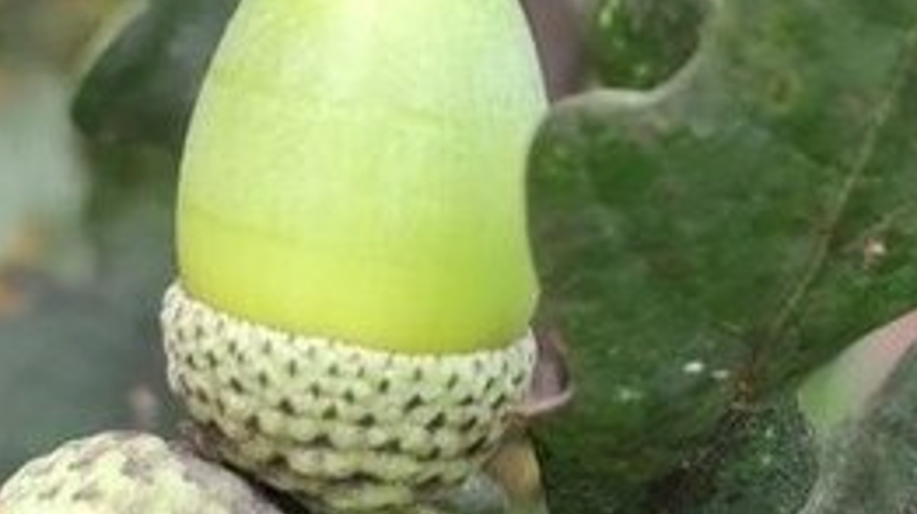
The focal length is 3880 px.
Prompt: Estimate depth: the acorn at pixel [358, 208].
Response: Approximately 17 centimeters.

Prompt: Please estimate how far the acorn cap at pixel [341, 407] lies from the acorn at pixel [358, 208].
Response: Approximately 1 centimeter.

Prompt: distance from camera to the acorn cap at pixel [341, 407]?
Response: Roughly 17 centimeters.

